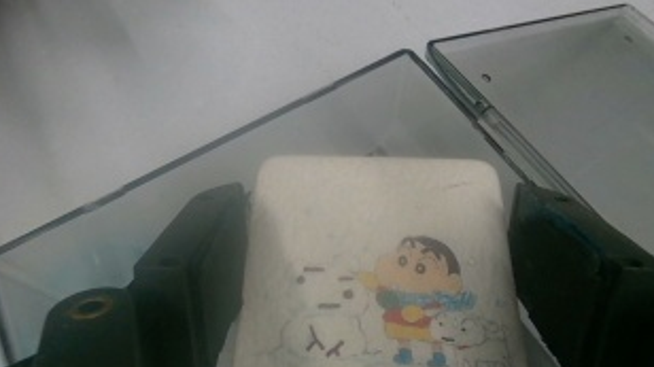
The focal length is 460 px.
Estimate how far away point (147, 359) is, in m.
0.06
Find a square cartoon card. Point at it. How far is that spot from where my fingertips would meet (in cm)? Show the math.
Where the fingertips would meet: at (377, 230), depth: about 11.2 cm
Square cartoon card: at (376, 336), depth: about 8.0 cm
Ahead = object depth - fingertip depth = 8.0 - 11.2 = -3.2 cm
Right of the fingertips: about -0.3 cm
Down from the fingertips: about 1.6 cm
Distance = sqrt(ahead^2 + right^2 + down^2) = sqrt((-3.2)^2 + (-0.3)^2 + 1.6^2) = 3.6 cm
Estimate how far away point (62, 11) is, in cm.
20.2
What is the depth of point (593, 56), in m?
0.19
